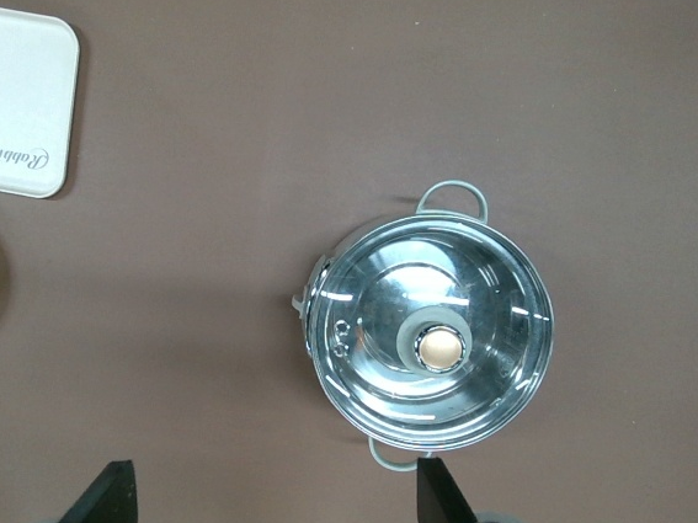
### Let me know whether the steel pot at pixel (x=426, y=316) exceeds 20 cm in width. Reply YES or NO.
YES

